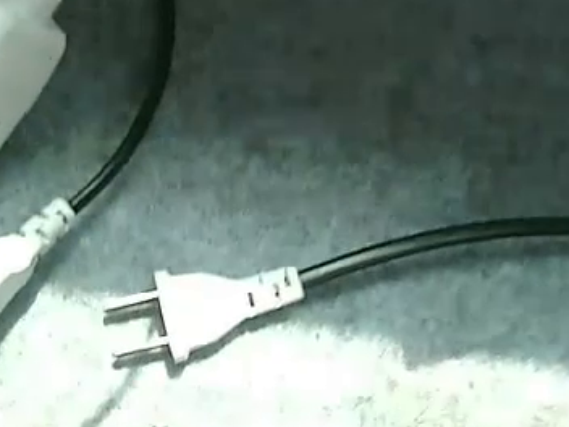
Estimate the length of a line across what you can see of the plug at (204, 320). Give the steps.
True size ~ 2.1 cm
Endpoints: (203, 274), (205, 347)
Size in the image = sqrt((205 - 203)**2 + (347 - 274)**2) = 73 px
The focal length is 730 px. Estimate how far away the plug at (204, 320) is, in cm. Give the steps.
Distance = focal length * true size / size in the image = 730 * 2.1 / 73 = 21.0 cm
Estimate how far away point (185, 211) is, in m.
0.21
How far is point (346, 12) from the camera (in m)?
0.22
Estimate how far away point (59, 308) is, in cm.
20.2
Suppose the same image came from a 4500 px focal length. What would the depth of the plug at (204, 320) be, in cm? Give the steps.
Distance = focal length * true size / size in the image = 4500 * 2.1 / 73 = 129.5 cm
